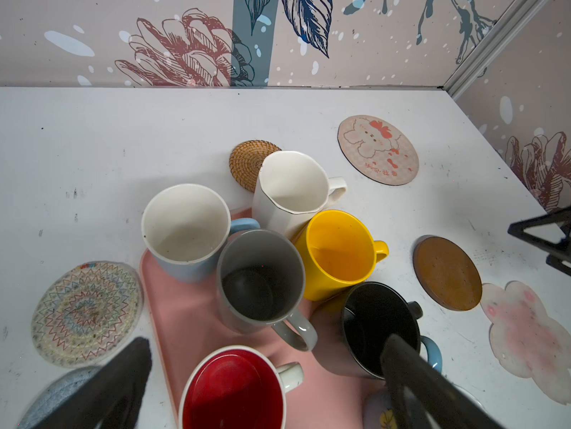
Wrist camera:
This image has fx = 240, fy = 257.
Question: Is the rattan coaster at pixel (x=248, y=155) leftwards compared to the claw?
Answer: Yes.

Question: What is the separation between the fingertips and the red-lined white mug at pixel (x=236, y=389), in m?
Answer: 0.212 meters.

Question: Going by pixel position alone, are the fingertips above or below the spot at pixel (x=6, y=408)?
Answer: Above.

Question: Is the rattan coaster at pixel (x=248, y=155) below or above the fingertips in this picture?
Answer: Above.

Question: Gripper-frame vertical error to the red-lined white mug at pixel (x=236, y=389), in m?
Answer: Down: 0.190 meters.

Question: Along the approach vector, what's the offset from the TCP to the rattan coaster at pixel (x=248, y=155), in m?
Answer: 0.355 meters.

